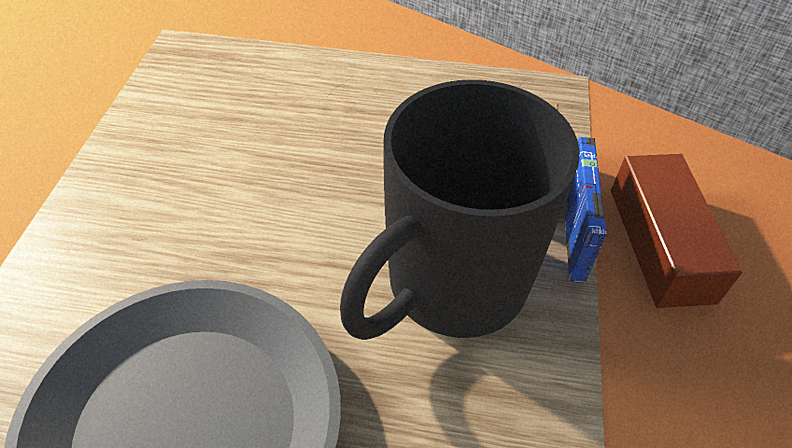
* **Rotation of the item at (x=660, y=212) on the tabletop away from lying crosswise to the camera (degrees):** 86°
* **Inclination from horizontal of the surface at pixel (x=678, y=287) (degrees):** 90°
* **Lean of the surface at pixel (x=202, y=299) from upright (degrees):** 51°
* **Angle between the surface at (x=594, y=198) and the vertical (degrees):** 90°
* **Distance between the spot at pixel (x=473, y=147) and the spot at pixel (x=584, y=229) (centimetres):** 7.0 centimetres
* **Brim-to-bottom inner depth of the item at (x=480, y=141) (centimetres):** 9.8 centimetres
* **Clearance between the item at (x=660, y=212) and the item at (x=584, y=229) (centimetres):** 2.1 centimetres
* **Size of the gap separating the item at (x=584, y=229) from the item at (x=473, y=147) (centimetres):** 2.0 centimetres
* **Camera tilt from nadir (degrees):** 39°
